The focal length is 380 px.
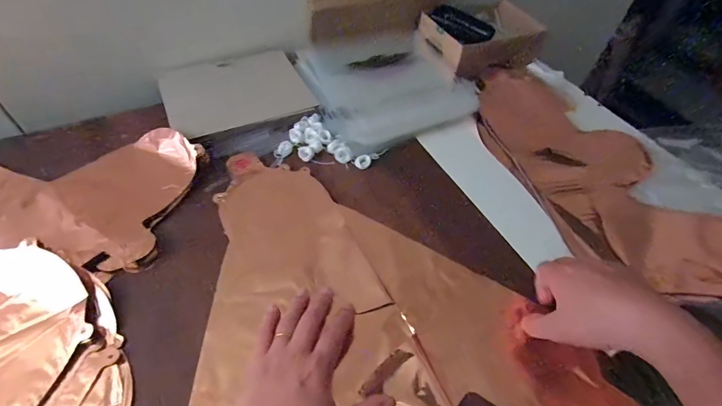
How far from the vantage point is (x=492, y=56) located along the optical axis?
0.631 m

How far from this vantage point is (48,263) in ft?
1.192

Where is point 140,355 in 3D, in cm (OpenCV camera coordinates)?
(-19.8, 13.7, 33.9)

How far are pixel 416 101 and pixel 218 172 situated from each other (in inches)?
12.38

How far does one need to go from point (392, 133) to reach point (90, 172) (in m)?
0.396

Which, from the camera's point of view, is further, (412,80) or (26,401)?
(412,80)

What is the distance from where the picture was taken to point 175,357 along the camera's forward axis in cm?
34.4

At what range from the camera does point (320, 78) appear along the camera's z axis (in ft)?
1.874

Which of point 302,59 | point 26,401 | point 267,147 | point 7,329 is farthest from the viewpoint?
point 302,59

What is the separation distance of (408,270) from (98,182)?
15.23 inches

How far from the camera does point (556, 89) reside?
0.637 metres

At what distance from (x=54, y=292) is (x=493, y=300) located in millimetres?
436

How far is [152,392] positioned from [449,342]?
0.274m

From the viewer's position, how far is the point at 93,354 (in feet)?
1.100

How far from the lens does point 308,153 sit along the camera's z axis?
0.497m

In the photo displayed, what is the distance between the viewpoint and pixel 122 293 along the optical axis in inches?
14.47

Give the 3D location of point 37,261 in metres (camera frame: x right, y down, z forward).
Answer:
(-0.311, 0.056, 0.364)

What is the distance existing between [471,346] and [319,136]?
0.322 m

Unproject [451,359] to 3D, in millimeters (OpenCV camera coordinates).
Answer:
(88, 152, 366)

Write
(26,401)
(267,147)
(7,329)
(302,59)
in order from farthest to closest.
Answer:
(302,59), (267,147), (7,329), (26,401)

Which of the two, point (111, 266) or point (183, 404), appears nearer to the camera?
point (183, 404)

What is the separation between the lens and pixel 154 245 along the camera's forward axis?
404 mm

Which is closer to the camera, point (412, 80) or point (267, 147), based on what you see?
point (267, 147)
